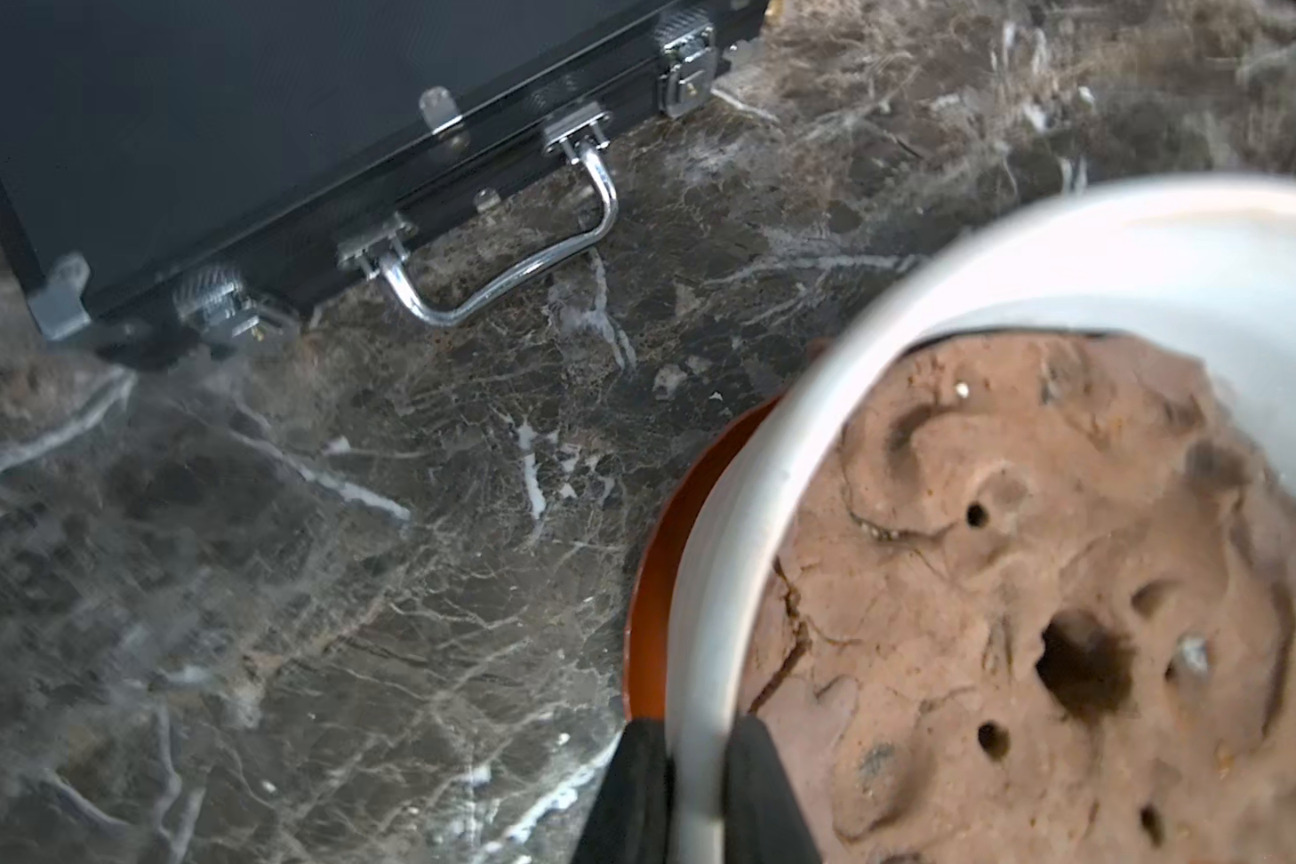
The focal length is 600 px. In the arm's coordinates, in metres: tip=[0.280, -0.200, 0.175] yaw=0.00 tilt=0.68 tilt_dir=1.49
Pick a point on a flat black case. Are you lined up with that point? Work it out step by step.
Flat black case: at (269, 71)
Spot straight below the gripper: (694, 742)
Offset right in the image: about -0.147 m
Offset up in the image: about 0.186 m
Image right, in the arm's axes = (cos(yaw), sin(yaw)) = (cos(0.00), sin(0.00)) = (1.000, 0.000)
Image up, in the arm's axes = (-sin(yaw), cos(yaw)) = (0.000, 1.000)
Move = offset right * image right + offset up * image up = -0.147 * (1.000, 0.000) + 0.186 * (0.000, 1.000) = (-0.147, 0.186) m
New position = tip + move = (0.280, -0.200) + (-0.147, 0.186) = (0.133, -0.014) m
Length of the move = sqrt((-0.147)^2 + 0.186^2) = 0.237 m
Lined up (within 0.02 m)? 0.237 >= 0.02, so no
